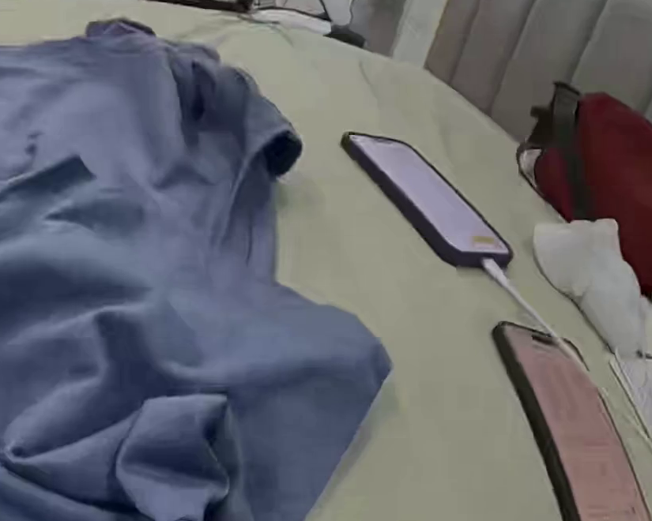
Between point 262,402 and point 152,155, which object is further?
point 152,155

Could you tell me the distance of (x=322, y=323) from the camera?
157mm

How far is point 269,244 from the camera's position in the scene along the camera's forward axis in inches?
8.61

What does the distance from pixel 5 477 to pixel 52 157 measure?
0.17 meters

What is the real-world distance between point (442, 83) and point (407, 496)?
0.98 m

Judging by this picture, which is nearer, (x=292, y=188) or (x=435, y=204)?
(x=292, y=188)

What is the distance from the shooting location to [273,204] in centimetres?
25.3

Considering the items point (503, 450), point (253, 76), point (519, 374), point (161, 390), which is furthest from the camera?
point (253, 76)

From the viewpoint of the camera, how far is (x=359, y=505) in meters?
0.13

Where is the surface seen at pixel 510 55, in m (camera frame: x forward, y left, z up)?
(0.773, -0.363, 0.381)

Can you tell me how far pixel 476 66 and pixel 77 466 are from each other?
0.98 m

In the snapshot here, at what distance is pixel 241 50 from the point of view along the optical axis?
1.884 ft

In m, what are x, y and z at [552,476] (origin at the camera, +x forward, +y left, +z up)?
(0.178, -0.110, -0.089)

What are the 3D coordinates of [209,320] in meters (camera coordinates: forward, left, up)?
(0.135, 0.036, -0.019)

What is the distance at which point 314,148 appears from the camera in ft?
1.16

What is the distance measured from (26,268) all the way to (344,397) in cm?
11.0

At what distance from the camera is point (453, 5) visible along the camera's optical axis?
0.94 m

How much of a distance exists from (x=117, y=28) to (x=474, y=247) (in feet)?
1.11

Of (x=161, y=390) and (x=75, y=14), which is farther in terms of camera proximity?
(x=75, y=14)

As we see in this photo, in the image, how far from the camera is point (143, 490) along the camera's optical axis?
8.8 centimetres

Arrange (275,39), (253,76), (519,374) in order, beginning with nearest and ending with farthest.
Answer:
(519,374)
(253,76)
(275,39)

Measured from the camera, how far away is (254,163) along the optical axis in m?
0.26

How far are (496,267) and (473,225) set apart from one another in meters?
0.04
